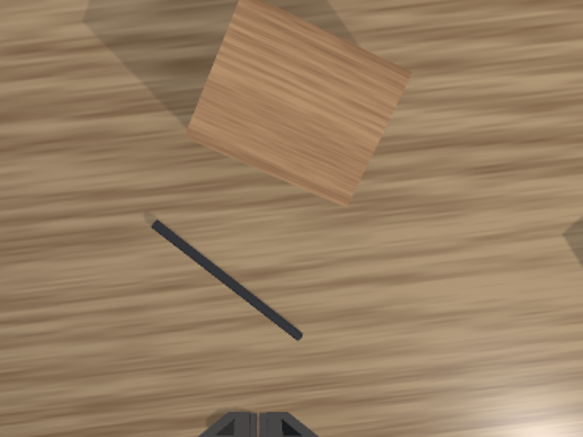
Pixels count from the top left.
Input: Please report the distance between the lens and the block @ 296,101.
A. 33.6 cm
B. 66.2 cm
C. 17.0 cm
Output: C
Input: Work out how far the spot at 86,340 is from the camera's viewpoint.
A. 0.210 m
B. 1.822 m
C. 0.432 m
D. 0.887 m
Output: A
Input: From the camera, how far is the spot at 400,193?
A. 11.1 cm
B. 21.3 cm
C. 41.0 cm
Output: B
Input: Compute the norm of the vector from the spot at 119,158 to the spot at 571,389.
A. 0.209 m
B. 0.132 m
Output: A
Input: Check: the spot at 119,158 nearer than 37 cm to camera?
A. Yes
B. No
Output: A
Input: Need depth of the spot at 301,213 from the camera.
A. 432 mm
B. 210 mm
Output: B
